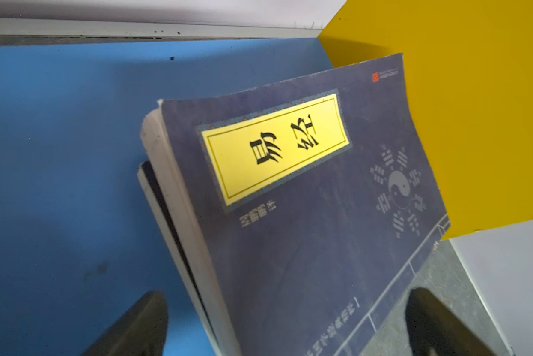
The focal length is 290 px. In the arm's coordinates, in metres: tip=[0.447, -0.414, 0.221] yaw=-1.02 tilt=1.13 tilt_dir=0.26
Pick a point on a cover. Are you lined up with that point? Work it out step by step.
Cover: pixel (302, 159)
Spot straight below the gripper: (246, 314)
Offset right in the image ~ 0.021 m
Offset up in the image ~ 0.065 m
Image right, in the arm's axes = (cos(yaw), sin(yaw)) = (cos(-1.02), sin(-1.02)) = (0.523, -0.852)
Image up, in the arm's axes = (-sin(yaw), cos(yaw)) = (0.852, 0.523)
Move = offset right * image right + offset up * image up = 0.021 * (0.523, -0.852) + 0.065 * (0.852, 0.523) = (0.066, 0.016) m
New position = tip + move = (0.447, -0.414) + (0.066, 0.016) = (0.513, -0.398) m
Length of the move = sqrt(0.066**2 + 0.016**2) = 0.068 m
Lined up (within 0.02 m)? 0.068 >= 0.02, so no
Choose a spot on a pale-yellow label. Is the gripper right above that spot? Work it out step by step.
Pale-yellow label: pixel (259, 149)
Spot straight below the gripper: (246, 314)
Offset right in the image ~ -0.004 m
Offset up in the image ~ 0.062 m
Image right, in the arm's axes = (cos(yaw), sin(yaw)) = (cos(-1.02), sin(-1.02)) = (0.523, -0.852)
Image up, in the arm's axes = (-sin(yaw), cos(yaw)) = (0.852, 0.523)
Move = offset right * image right + offset up * image up = -0.004 * (0.523, -0.852) + 0.062 * (0.852, 0.523) = (0.051, 0.036) m
New position = tip + move = (0.447, -0.414) + (0.051, 0.036) = (0.498, -0.378) m
Length of the move = sqrt(0.051**2 + 0.036**2) = 0.062 m
Lined up (within 0.02 m)? 0.062 >= 0.02, so no
